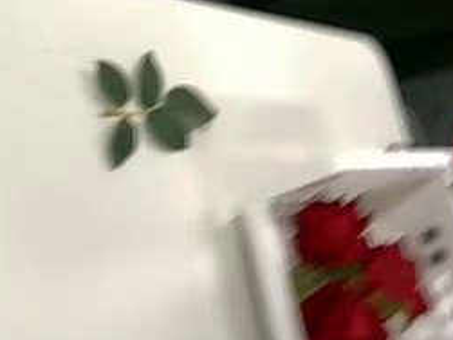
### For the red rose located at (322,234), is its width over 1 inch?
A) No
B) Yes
B) Yes

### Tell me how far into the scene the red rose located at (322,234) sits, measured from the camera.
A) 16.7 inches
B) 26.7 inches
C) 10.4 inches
B) 26.7 inches

